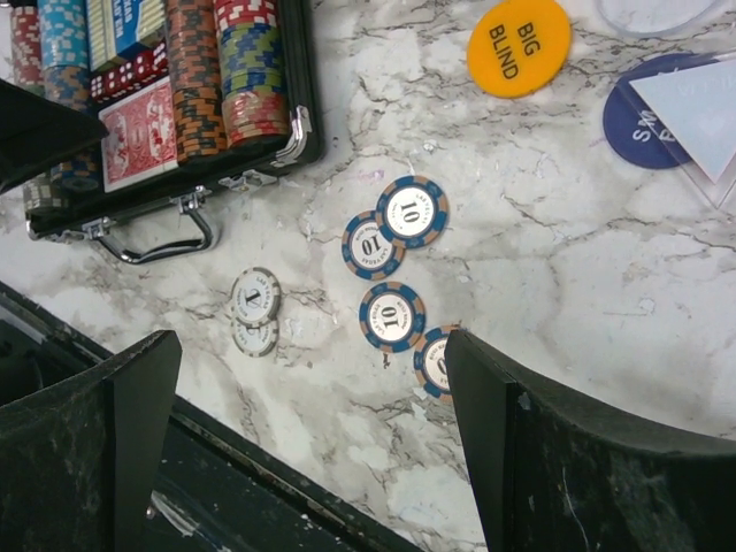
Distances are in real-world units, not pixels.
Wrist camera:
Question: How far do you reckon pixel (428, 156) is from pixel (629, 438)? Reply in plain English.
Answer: distance from pixel (428, 156) to pixel (629, 438) is roughly 220 mm

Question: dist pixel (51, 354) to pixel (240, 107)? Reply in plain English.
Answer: From pixel (51, 354) to pixel (240, 107) it is 333 mm.

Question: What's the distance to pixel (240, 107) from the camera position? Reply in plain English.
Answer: In camera coordinates, pixel (240, 107) has a depth of 274 mm.

